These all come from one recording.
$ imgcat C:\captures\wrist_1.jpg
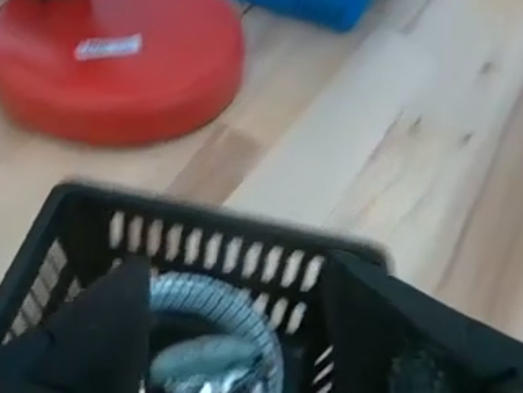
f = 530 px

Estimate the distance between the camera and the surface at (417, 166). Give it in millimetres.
282
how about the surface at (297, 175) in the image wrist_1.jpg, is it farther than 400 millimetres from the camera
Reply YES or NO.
NO
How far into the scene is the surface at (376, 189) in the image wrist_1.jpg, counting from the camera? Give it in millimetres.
267
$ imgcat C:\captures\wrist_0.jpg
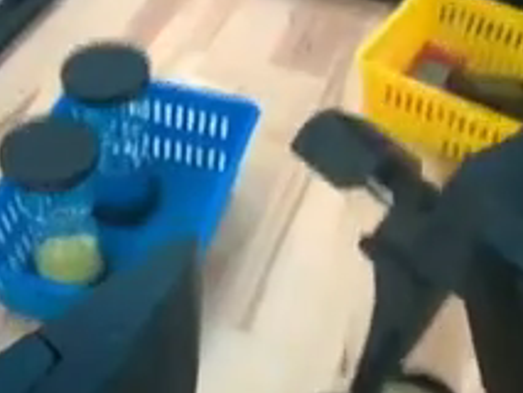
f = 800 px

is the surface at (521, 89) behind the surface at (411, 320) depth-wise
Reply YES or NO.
YES
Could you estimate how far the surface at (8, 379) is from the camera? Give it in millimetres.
66
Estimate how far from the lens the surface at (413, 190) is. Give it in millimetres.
280
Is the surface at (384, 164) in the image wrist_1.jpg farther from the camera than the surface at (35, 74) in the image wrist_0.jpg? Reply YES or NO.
NO
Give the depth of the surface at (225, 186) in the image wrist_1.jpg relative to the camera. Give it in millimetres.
254
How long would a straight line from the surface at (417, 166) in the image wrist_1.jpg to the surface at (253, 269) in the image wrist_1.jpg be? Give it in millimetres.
132
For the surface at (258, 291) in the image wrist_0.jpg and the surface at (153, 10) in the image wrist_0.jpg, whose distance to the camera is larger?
surface at (153, 10) in the image wrist_0.jpg
